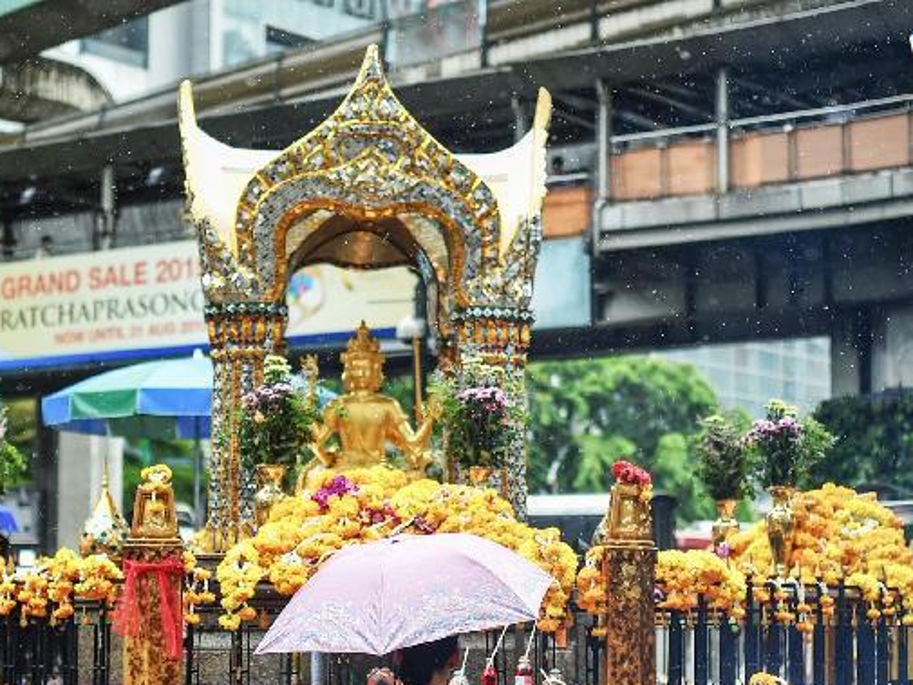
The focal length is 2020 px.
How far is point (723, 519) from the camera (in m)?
15.41
